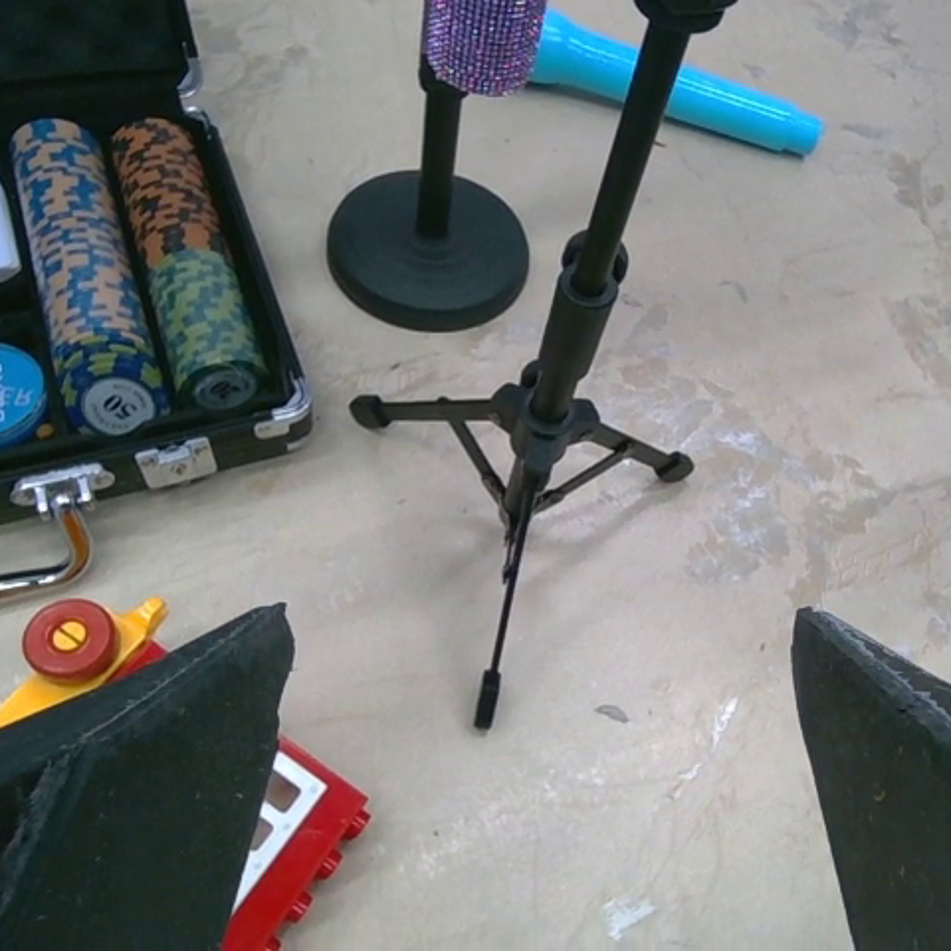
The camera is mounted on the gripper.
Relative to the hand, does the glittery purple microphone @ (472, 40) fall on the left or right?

left

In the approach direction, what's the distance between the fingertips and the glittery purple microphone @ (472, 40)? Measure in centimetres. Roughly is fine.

20 centimeters

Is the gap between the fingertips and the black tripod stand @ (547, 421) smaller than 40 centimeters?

yes

